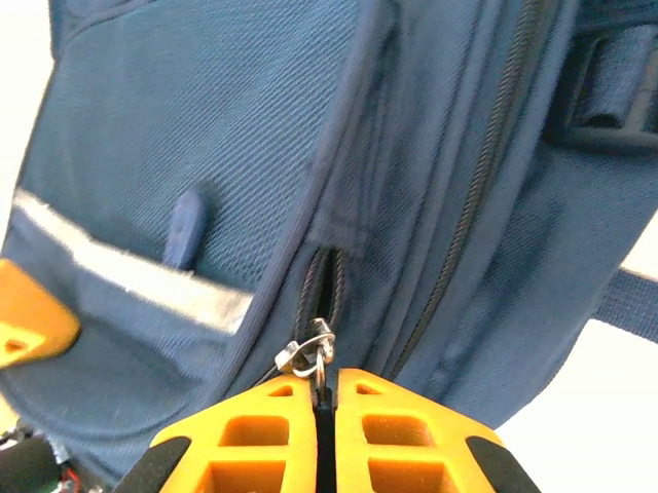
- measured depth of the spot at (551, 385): 18.4 centimeters
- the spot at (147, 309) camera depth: 12.7 centimeters
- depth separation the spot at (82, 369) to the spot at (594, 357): 3.5 centimeters
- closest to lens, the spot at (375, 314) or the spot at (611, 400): the spot at (375, 314)
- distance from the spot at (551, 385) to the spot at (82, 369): 19.5 centimeters
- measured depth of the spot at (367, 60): 8.9 centimeters
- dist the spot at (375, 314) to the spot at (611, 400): 13.9 centimeters
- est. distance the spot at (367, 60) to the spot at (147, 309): 9.9 centimeters
